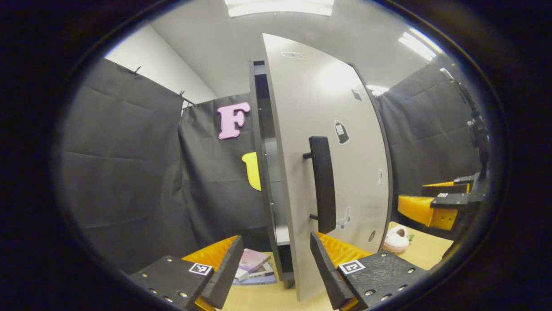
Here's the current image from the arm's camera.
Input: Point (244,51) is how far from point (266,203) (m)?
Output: around 2.232 m
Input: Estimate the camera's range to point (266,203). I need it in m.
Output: around 0.336 m
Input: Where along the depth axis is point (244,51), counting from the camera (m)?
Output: around 1.533 m
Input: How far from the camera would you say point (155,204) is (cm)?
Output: around 59.8 cm
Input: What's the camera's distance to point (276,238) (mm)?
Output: around 335 mm
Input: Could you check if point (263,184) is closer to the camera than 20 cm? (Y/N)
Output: N
